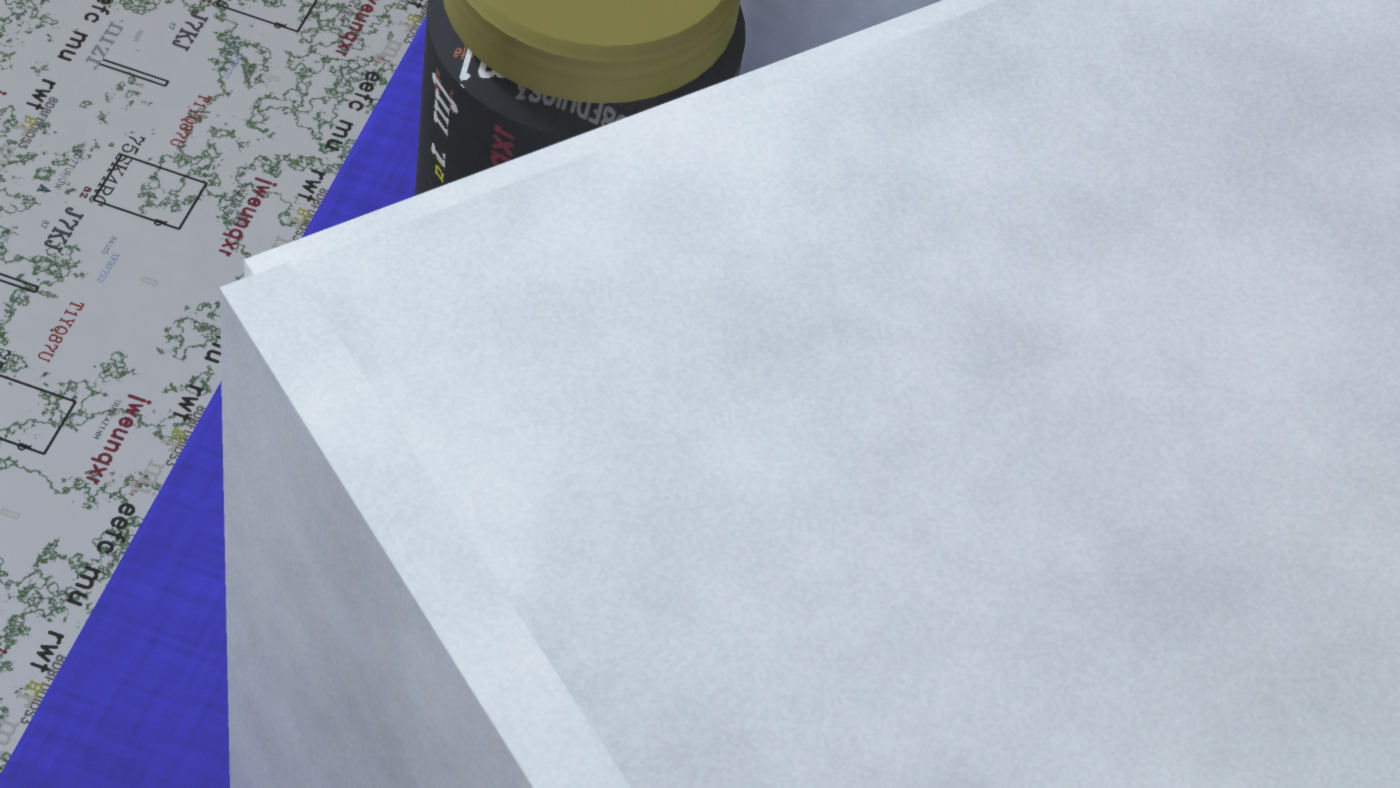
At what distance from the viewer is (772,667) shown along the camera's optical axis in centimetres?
37.3

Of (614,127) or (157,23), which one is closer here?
(614,127)

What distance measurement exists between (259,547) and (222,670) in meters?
0.141

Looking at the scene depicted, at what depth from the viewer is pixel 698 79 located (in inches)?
20.32

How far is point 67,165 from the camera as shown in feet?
5.579

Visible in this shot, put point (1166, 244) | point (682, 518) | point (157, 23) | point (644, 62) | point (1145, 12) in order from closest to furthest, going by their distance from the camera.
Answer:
point (682, 518) < point (1166, 244) < point (1145, 12) < point (644, 62) < point (157, 23)

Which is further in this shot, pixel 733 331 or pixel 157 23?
pixel 157 23

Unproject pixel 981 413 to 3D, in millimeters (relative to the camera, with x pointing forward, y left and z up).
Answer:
(403, -41, -3)

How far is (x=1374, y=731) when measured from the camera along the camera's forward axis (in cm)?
37.9

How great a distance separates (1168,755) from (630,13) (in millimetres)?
190

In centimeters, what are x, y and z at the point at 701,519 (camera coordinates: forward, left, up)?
(38.6, 0.0, -1.7)

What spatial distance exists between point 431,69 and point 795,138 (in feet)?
0.379

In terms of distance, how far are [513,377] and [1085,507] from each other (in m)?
0.084

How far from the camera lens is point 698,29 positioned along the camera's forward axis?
1.648ft

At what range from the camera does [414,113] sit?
2.180 feet

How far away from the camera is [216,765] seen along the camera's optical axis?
55.5cm

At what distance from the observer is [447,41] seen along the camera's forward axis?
0.516 metres

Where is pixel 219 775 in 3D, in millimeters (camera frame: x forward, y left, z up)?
(553, 96, -76)

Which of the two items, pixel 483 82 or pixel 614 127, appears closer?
pixel 614 127

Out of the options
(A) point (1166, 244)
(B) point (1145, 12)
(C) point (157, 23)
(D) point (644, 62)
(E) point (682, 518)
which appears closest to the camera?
(E) point (682, 518)

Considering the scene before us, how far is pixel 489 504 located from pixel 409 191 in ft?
0.908

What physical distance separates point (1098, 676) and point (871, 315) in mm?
67

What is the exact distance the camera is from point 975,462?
0.398 m
